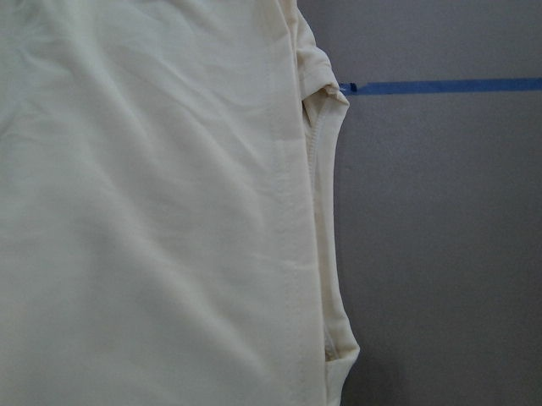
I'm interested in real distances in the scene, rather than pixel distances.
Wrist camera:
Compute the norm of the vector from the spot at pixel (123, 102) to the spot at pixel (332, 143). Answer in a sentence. Taking depth into account, the spot at pixel (123, 102) and the spot at pixel (332, 143) are 13.9 cm apart.
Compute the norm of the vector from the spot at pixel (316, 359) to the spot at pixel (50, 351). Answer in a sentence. Taking depth into account, the spot at pixel (316, 359) and the spot at pixel (50, 351) are 13.1 cm apart.
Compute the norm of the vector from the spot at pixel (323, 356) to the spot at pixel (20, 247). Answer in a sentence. Taking depth into account, the spot at pixel (323, 356) and the spot at pixel (20, 247) are 17.2 cm apart.
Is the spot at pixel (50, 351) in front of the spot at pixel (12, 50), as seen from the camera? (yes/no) Yes
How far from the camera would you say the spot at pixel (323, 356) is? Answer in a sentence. Judging by eye, the spot at pixel (323, 356) is 19.2 cm from the camera.
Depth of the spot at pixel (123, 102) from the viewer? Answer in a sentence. The estimated depth of the spot at pixel (123, 102) from the camera is 25.7 cm.
